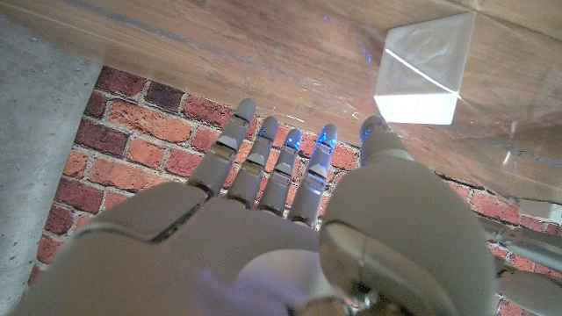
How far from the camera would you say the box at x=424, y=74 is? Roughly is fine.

5 inches

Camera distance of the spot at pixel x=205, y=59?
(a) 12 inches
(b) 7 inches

a

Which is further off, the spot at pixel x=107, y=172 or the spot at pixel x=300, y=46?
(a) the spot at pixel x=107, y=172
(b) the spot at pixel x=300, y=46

a

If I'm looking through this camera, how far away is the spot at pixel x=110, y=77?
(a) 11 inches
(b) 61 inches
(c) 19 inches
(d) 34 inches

c

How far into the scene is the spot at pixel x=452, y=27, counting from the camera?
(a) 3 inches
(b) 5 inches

b

